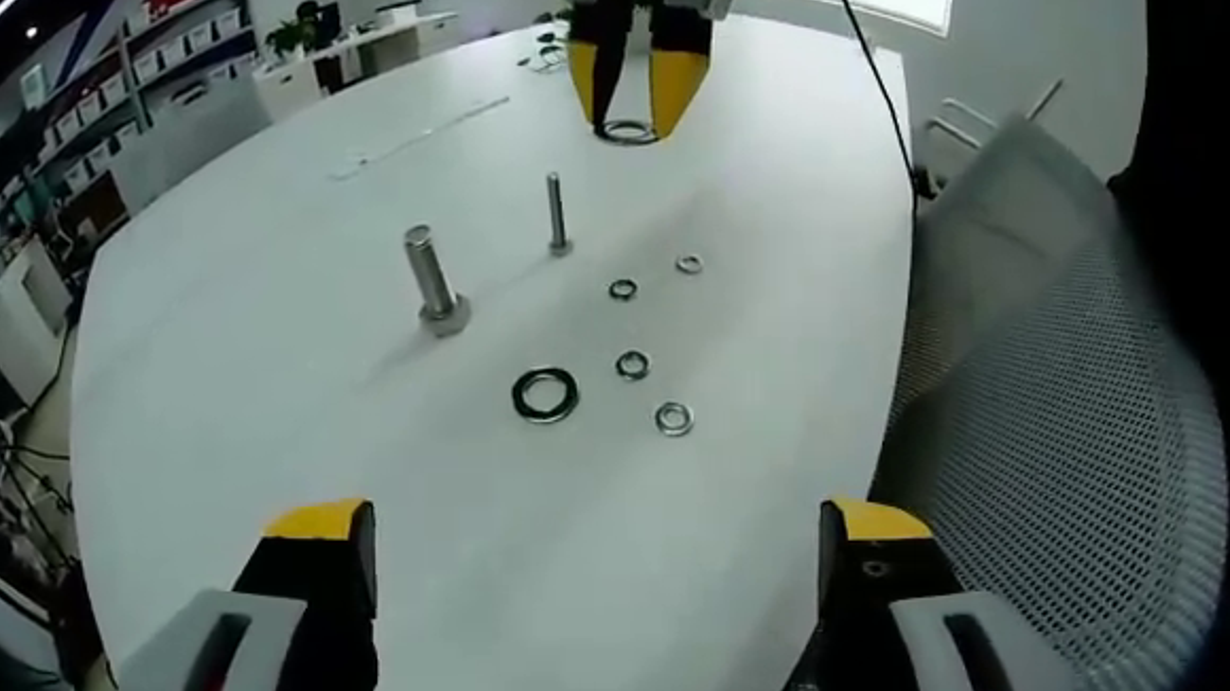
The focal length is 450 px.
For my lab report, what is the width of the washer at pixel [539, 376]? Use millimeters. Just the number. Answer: 35
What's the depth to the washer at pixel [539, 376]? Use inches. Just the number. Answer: 9.6
